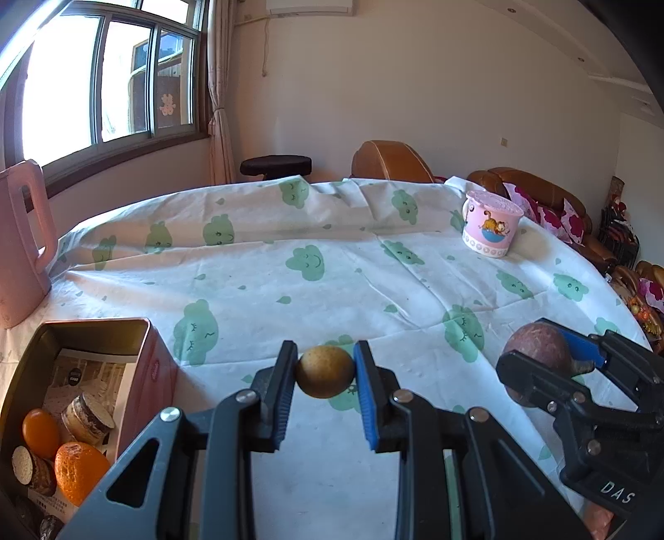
### Give me the range from the camera to point x=194, y=348.
17.8 cm

### Which one is closer to the lens, point x=404, y=393 or point x=288, y=105, in this image?
point x=404, y=393

### Find the depth of point x=404, y=409.
7.0 cm

### Tell me how far into the scene point x=459, y=292 sits, measured from the camera.
25.2 cm

### closer to camera: point x=472, y=126 or point x=333, y=314?
point x=333, y=314

### How far from point x=459, y=292 is point x=404, y=409?
22.2 cm

